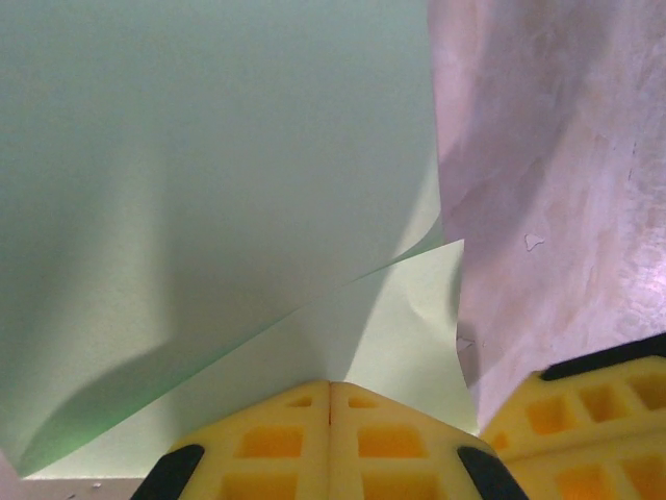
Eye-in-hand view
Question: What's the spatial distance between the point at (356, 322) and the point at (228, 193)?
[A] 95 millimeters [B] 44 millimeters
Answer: B

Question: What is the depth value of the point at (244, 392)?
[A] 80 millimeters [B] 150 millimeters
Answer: A

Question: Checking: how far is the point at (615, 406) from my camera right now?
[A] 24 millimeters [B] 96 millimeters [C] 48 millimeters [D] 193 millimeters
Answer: B

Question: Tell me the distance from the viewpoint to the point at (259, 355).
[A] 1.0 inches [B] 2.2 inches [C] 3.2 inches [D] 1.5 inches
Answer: C

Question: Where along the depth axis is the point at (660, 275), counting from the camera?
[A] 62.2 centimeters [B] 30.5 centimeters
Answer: B

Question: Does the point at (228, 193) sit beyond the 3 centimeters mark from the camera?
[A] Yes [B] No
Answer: A

